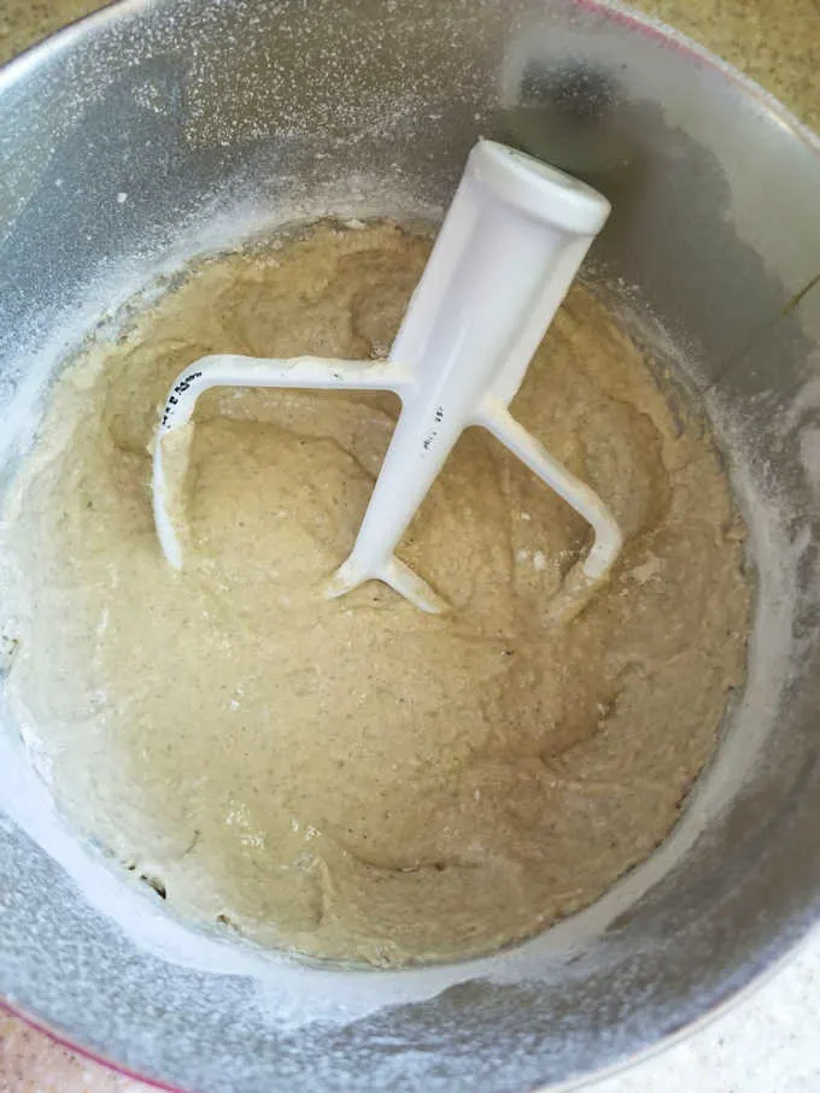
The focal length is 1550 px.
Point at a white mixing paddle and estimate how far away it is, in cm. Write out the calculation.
Position in the image: (435, 365)
Endpoints: (179, 568), (598, 195)
Size in the image = sqrt((598 - 179)^2 + (568 - 195)^2) = 561 px
Physical size ≈ 14.5 cm
Distance = focal length * physical size / size in the image = 1550 * 14.5 / 561 = 40.1 cm
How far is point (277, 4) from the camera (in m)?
0.41
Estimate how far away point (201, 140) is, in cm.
43.5
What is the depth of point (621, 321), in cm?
46.7
